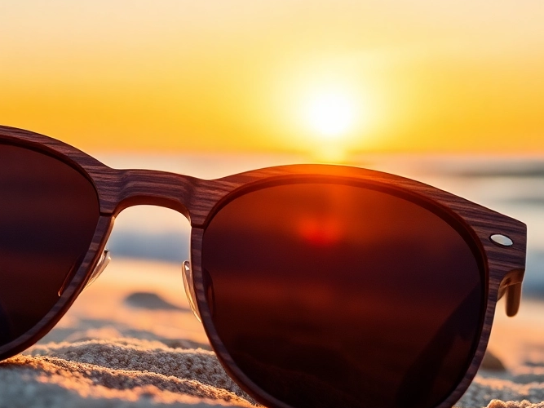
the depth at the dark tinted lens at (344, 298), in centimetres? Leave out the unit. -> 18.6
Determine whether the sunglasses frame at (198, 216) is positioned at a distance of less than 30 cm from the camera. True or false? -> True
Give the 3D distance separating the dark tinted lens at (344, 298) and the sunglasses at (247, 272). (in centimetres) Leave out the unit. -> 2.0
